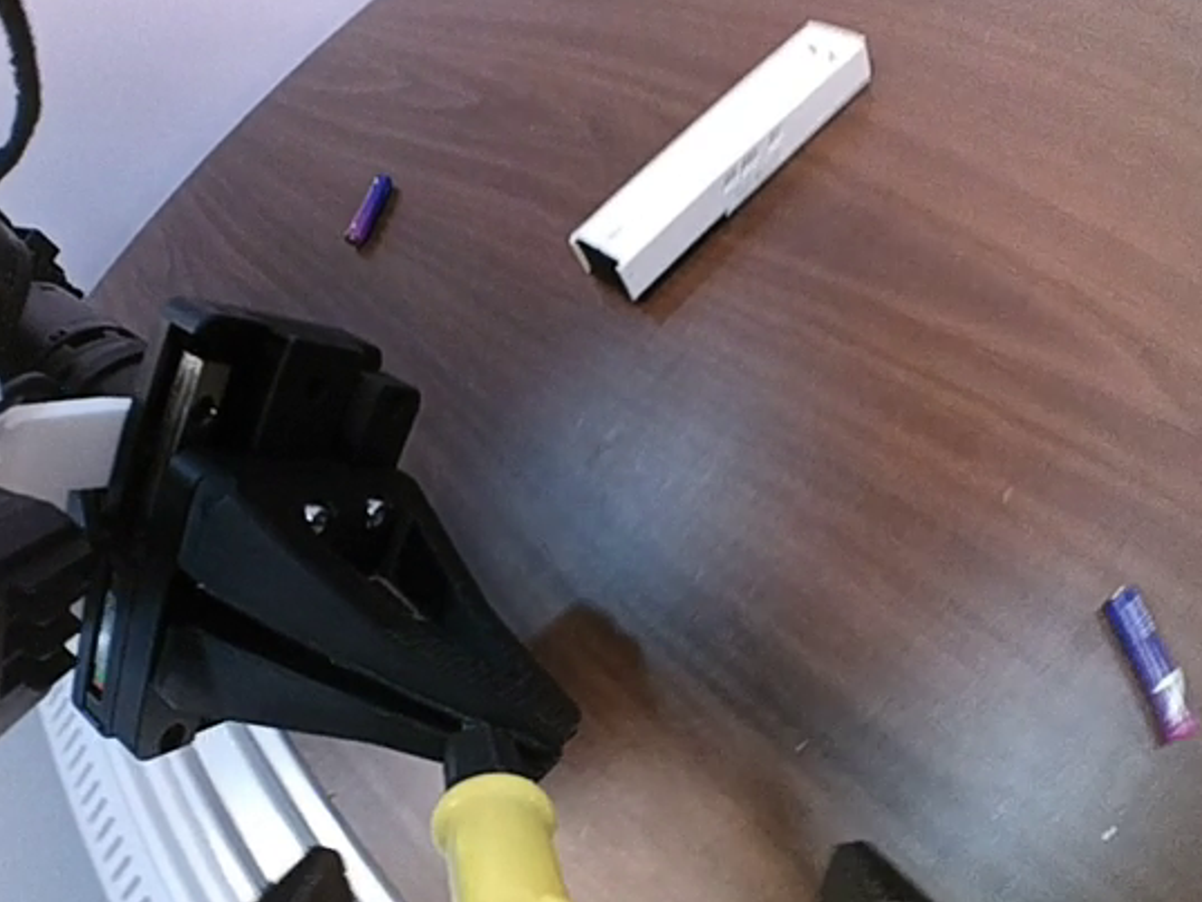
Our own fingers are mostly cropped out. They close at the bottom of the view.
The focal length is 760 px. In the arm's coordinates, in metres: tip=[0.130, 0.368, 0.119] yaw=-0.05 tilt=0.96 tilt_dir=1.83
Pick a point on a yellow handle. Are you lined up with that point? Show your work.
Yellow handle: pixel (511, 896)
Going straight down, the gripper lands at: (587, 892)
Error right in the image ≈ -0.005 m
Error up in the image ≈ 0.001 m
Image right, in the arm's axes = (cos(yaw), sin(yaw)) = (cos(-0.05), sin(-0.05)) = (0.999, -0.050)
Image up, in the arm's axes = (-sin(yaw), cos(yaw)) = (0.050, 0.999)
Move = error right * image right + error up * image up = -0.005 * (0.999, -0.050) + 0.001 * (0.050, 0.999) = (-0.005, 0.001) m
Target = tip + move = (0.130, 0.368) + (-0.005, 0.001) = (0.125, 0.369) m
Length of the move = sqrt((-0.005)^2 + 0.001^2) = 0.005 m
Lined up (within 0.02 m)? 0.005 < 0.02, so yes
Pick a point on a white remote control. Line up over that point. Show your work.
White remote control: pixel (726, 162)
Going straight down, the gripper lands at: (587, 892)
Error right in the image ≈ 0.024 m
Error up in the image ≈ 0.229 m
Image right, in the arm's axes = (cos(yaw), sin(yaw)) = (cos(-0.05), sin(-0.05)) = (0.999, -0.050)
Image up, in the arm's axes = (-sin(yaw), cos(yaw)) = (0.050, 0.999)
Move = error right * image right + error up * image up = 0.024 * (0.999, -0.050) + 0.229 * (0.050, 0.999) = (0.035, 0.228) m
Target = tip + move = (0.130, 0.368) + (0.035, 0.228) = (0.165, 0.596) m
Length of the move = sqrt(0.035^2 + 0.228^2) = 0.231 m
Lined up before the move (within 0.02 m)? 0.231 >= 0.02, so no
